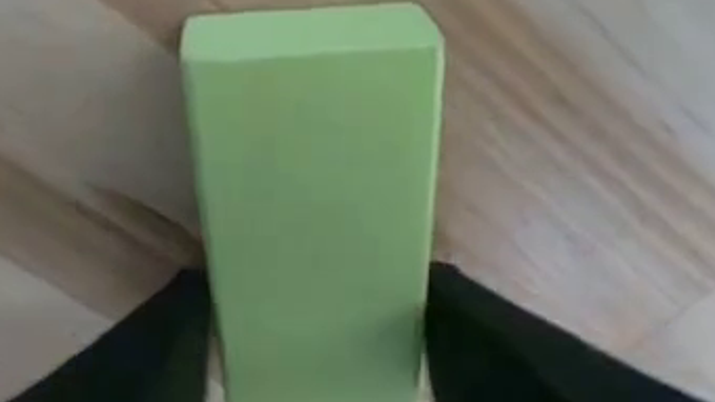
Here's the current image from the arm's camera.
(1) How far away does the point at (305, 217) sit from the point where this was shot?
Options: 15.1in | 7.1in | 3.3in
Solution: 3.3in
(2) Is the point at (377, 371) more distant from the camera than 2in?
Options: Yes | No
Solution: Yes
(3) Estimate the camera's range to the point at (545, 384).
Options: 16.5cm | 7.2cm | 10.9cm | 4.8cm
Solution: 7.2cm
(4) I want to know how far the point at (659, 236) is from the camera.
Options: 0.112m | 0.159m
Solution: 0.112m
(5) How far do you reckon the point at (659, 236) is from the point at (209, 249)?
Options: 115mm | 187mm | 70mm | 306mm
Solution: 70mm
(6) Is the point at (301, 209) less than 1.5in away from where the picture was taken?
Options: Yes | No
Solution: No
